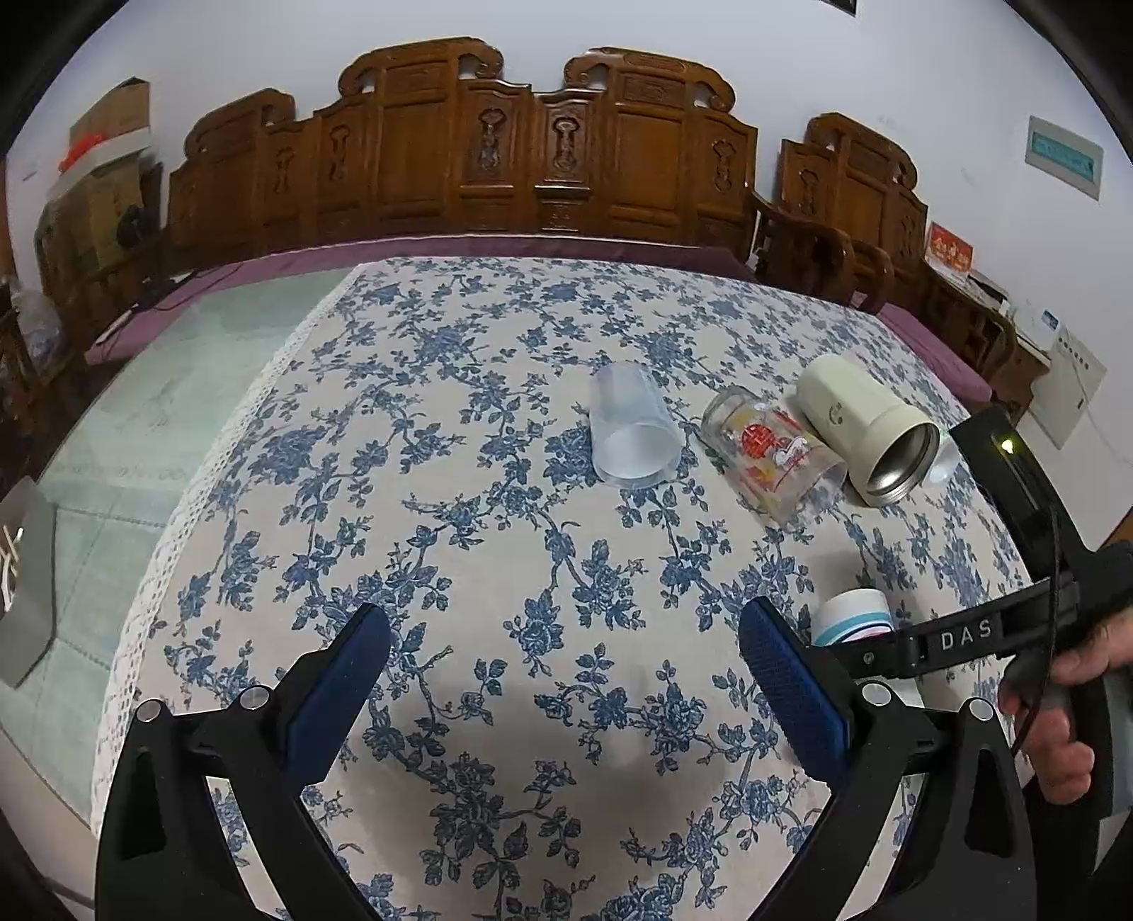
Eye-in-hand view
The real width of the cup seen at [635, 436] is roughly 5.5 centimetres.
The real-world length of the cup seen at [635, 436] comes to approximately 9.1 centimetres.
